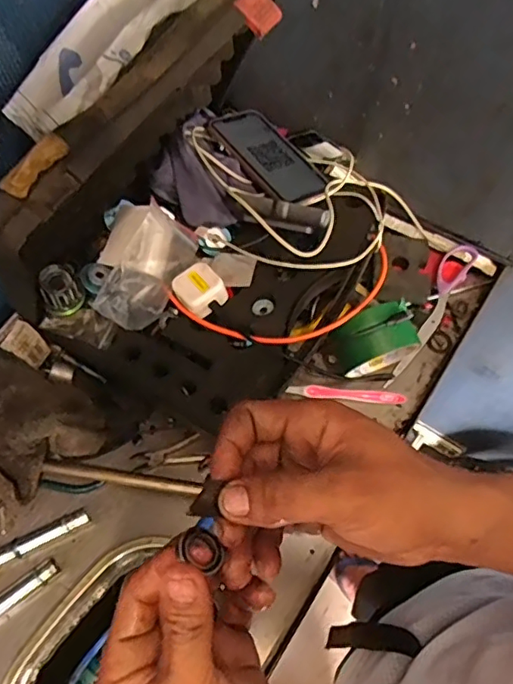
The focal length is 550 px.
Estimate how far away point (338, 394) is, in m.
0.599
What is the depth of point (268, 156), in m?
0.630
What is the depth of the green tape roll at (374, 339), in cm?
57.4
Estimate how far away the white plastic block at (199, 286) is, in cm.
56.8
